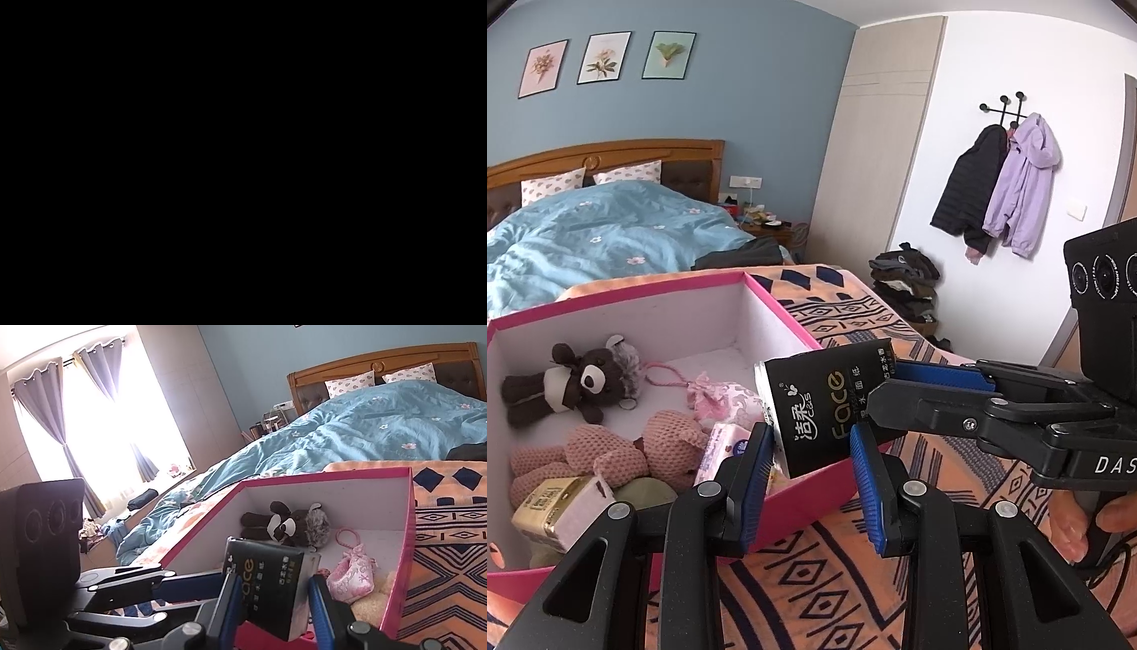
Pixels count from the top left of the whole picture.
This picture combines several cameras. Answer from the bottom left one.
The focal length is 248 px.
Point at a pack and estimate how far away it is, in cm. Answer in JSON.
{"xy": [273, 585], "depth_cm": 12.0}
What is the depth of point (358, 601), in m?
0.233
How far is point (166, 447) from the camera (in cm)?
248.6
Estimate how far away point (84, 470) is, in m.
1.867
